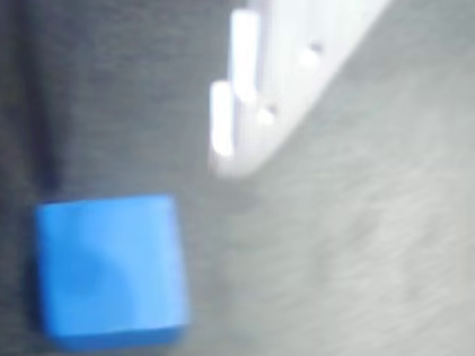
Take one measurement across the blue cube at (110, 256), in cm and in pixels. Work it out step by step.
Physical size ≈ 3.8 cm
Opposite edges: (105, 199), (118, 347)
Size in the image = sqrt((118 - 105)^2 + (347 - 199)^2) = 149 px
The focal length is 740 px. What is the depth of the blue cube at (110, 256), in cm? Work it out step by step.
Distance = focal length * physical size / size in the image = 740 * 3.8 / 149 = 18.9 cm
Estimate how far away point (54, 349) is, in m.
0.196
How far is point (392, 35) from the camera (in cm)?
22.4
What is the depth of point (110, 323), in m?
0.170
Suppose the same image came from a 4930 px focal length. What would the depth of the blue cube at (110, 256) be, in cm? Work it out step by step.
Distance = focal length * physical size / size in the image = 4930 * 3.8 / 149 = 125.7 cm
